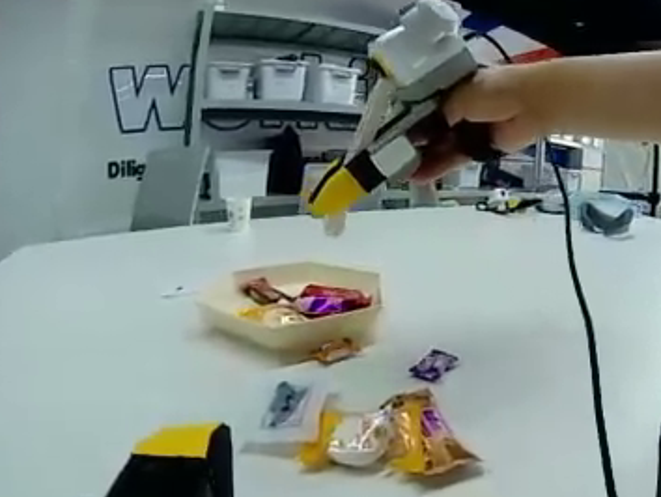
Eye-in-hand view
[INFO] the orange packet @ column 428, row 436 depth: 0.210 m
[INFO] viewer distance to the small white cup @ column 357, row 441: 0.209 m
[INFO] Distance (the small white cup @ column 357, row 441, the orange packet @ column 428, row 436): 0.042 m
[INFO] the brown sweet @ column 333, row 352 camera range: 0.345 m
[INFO] the purple sweet @ column 434, row 363 depth from viewpoint: 0.322 m
[INFO] the blue-grey packet @ column 284, row 406 distance from lens: 0.256 m
[INFO] true distance the blue-grey packet @ column 284, row 406 to the brown sweet @ column 333, row 352: 0.097 m
